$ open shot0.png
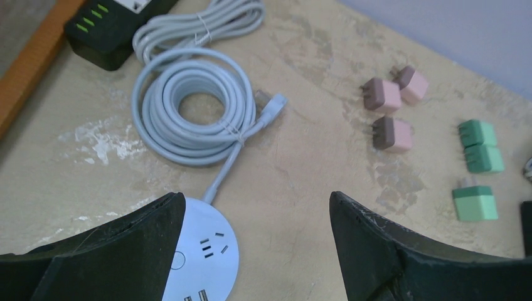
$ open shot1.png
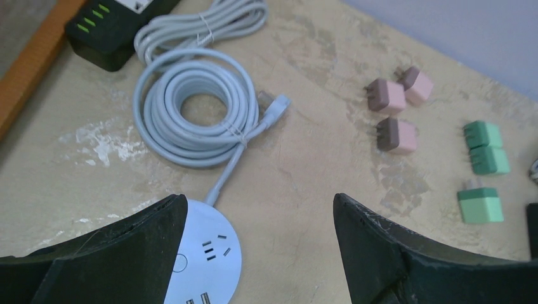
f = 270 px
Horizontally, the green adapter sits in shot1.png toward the right.
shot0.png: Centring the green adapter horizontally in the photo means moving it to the left.
